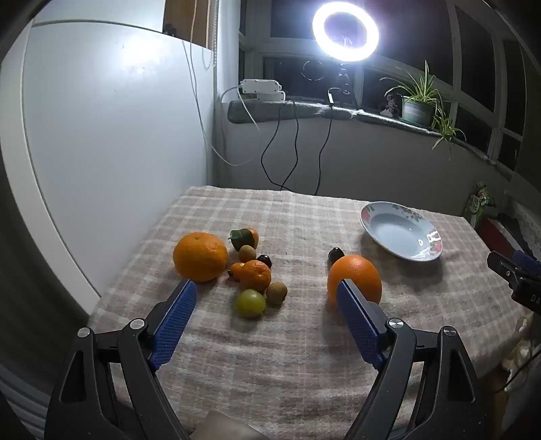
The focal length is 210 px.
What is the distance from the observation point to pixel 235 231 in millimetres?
304

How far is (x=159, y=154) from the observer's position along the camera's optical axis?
38.2 cm

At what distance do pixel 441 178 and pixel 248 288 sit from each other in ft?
2.972

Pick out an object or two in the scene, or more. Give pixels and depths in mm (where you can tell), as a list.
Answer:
- dark chestnut [264,259]
- leafed mandarin [246,237]: 299 mm
- green fruit [250,303]: 218 mm

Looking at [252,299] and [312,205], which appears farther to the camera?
[312,205]

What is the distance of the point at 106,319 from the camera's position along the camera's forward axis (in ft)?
0.636

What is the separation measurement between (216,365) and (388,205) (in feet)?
1.383

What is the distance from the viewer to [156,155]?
0.371 m

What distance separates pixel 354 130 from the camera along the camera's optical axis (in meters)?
0.612

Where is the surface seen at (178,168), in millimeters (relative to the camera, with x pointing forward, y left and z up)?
(474, 221, 142)

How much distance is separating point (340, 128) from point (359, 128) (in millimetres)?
71

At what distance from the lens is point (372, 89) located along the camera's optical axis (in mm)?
1065

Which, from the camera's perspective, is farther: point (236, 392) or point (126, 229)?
point (126, 229)

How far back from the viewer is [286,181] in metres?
0.738

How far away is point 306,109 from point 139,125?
50.6 cm

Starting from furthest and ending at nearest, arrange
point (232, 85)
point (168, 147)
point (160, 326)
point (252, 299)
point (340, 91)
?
point (232, 85)
point (340, 91)
point (168, 147)
point (252, 299)
point (160, 326)

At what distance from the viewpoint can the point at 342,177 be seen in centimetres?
71.8

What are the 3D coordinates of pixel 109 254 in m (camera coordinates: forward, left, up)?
(0.263, 0.255, -0.046)
